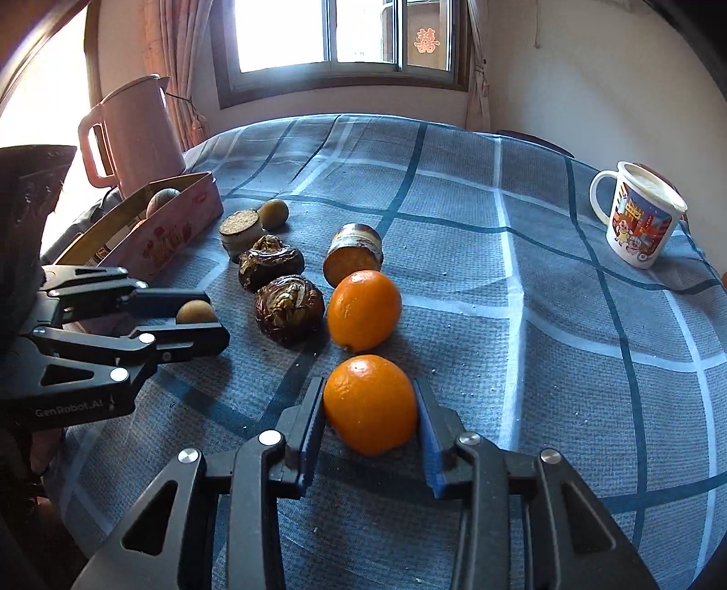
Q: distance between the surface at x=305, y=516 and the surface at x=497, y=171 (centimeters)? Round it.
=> 37 cm
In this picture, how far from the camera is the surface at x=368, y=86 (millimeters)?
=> 1166 mm
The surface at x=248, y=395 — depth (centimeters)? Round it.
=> 12 cm
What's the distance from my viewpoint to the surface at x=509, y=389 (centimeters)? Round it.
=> 12 cm
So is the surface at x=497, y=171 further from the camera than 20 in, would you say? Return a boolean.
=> false
